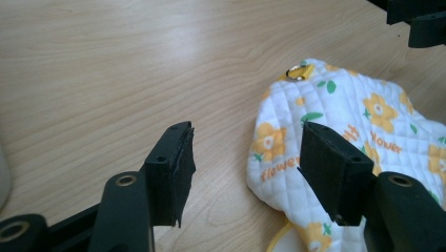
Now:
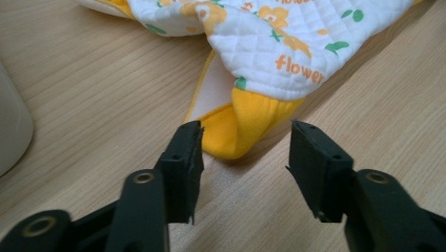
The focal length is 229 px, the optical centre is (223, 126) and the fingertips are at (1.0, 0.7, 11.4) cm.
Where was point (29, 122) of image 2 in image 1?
[7, 178]
